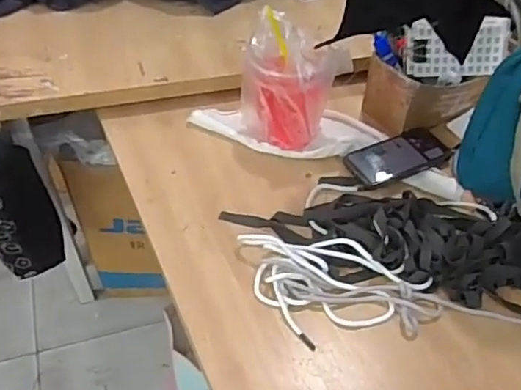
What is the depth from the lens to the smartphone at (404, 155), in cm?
85.1
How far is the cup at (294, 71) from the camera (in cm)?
80.6
